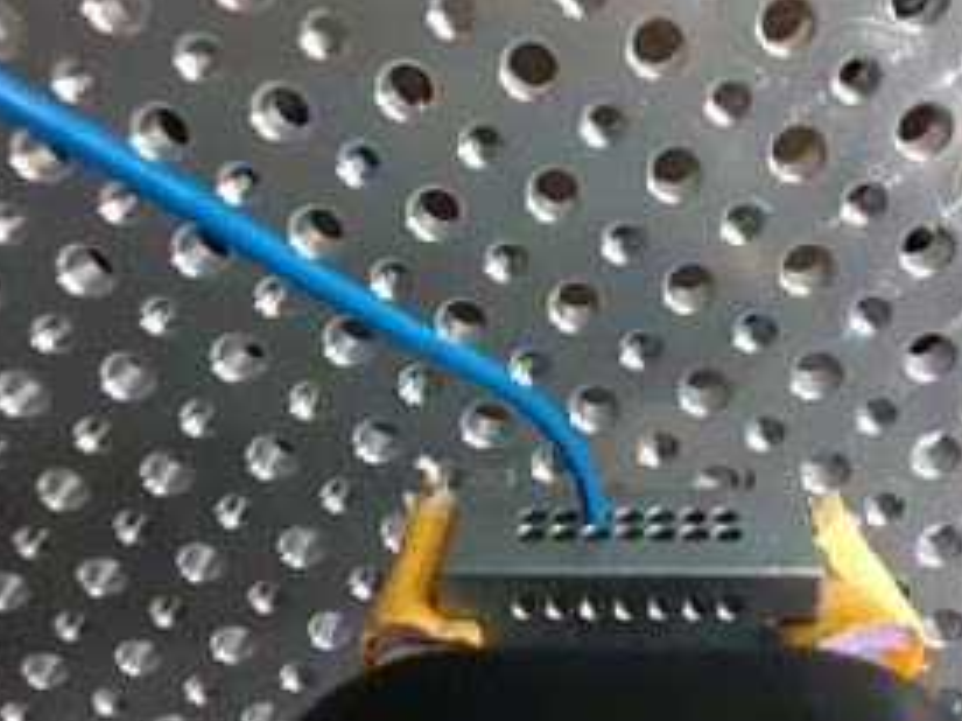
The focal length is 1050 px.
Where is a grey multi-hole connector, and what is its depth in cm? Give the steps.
Position in the image: (697, 572)
Edges: (442, 567), (820, 567)
Span in the image = 820 − 442 = 378 px
Actual span ≈ 4.0 cm
Distance = focal length × actual span ÷ span in the image = 1050 × 4.0 ÷ 378 = 11.1 cm
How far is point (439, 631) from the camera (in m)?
0.112
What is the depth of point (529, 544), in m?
0.116
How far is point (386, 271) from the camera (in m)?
0.184
